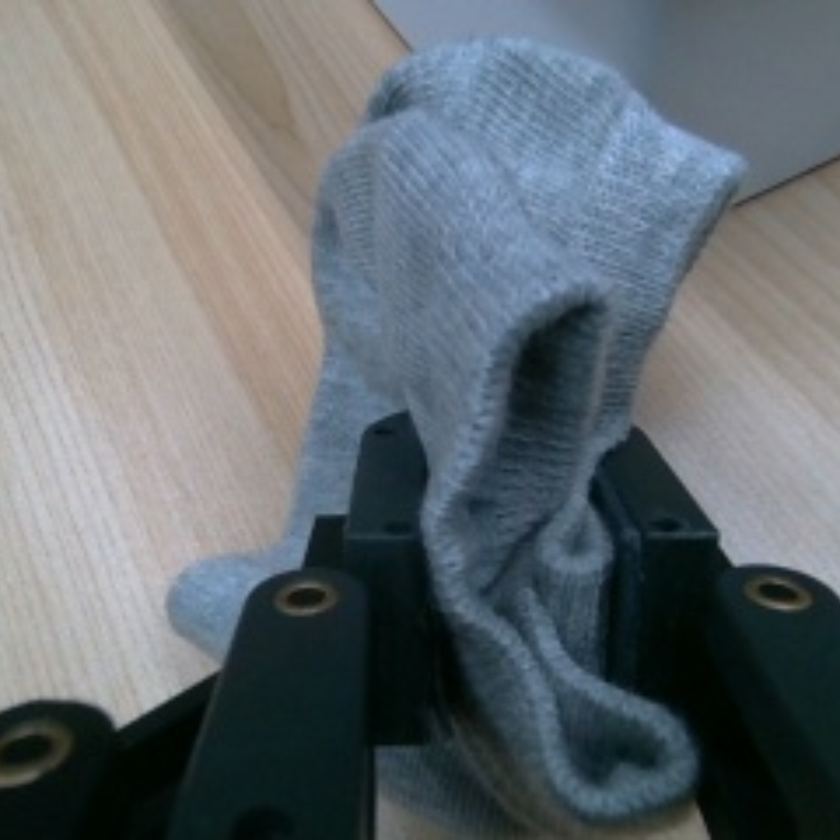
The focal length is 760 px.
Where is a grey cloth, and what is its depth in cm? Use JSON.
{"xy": [537, 327], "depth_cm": 7.0}
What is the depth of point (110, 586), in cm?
13.6
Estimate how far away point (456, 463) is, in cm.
7.5
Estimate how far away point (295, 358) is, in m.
0.156
